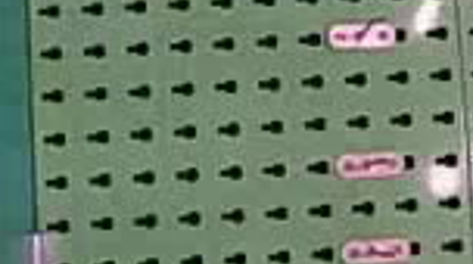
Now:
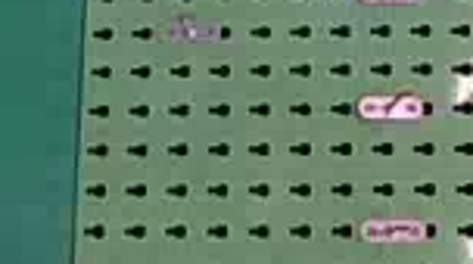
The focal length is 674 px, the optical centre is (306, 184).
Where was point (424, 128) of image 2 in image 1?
[397, 56]
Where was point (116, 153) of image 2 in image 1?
[73, 98]
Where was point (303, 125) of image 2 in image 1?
[271, 59]
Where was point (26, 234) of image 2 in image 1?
out of view
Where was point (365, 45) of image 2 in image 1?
out of view
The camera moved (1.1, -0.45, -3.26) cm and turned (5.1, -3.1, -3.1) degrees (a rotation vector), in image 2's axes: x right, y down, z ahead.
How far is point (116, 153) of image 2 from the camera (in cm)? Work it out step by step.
In image 1: (73, 98)
Lens distortion: small
With the camera's turn undone = (73, 98) rotated by (-5.1, 3.1, 3.1) degrees = (118, 148)
Disparity in y = 148 - 153 = -5 px, too small to triangulate
Depth ≈ 80.3 cm
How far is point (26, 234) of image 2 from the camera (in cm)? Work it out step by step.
In image 1: out of view, so can't triangulate
Depth ≈ 66.3 cm
